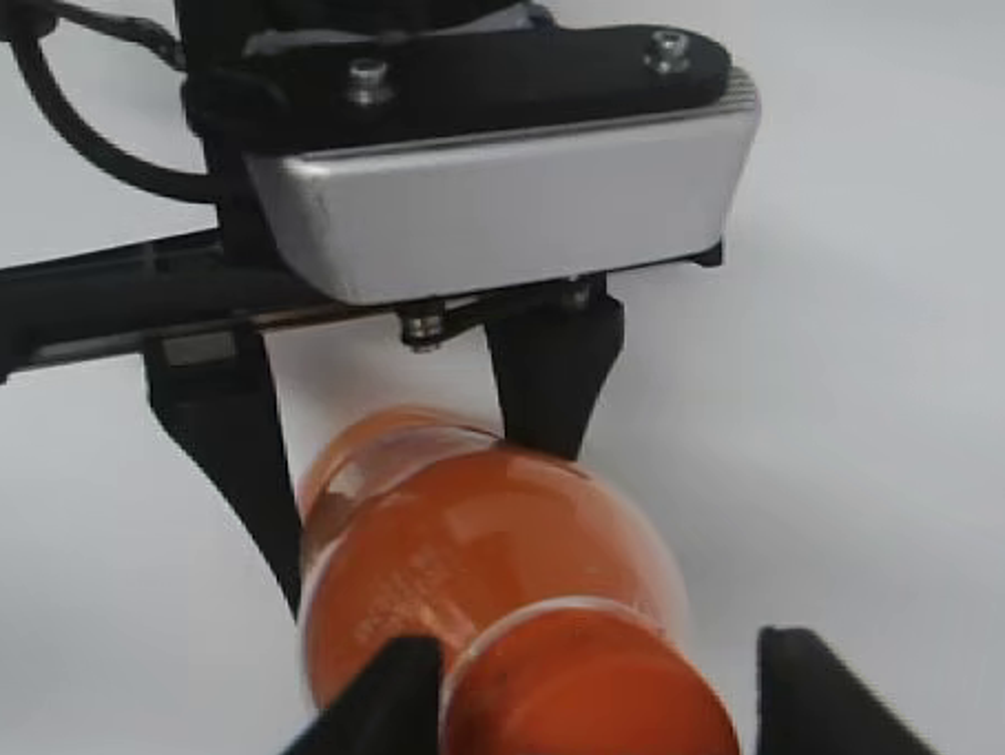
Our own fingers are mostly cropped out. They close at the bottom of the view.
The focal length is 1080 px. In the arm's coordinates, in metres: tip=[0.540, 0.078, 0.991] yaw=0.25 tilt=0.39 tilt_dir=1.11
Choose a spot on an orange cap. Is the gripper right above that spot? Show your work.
Orange cap: pixel (592, 742)
Where the gripper would land: (608, 718)
Offset right in the picture ≈ -0.006 m
Offset up in the picture ≈ 0.002 m
Picture right, in the arm's axes = (cos(yaw), sin(yaw)) = (cos(0.25), sin(0.25)) = (0.969, 0.247)
Picture up, in the arm's axes = (-sin(yaw), cos(yaw)) = (-0.247, 0.969)
Move = offset right × picture right + offset up × picture up = -0.006 × (0.969, 0.247) + 0.002 × (-0.247, 0.969) = (-0.006, 0.000) m
Goal = tip + move = (0.540, 0.078) + (-0.006, 0.000) = (0.534, 0.078) m
Distance to move = √((-0.006)² + 0.000²) = 0.006 m
Lined up (within 0.02 m)? 0.006 < 0.02, so yes
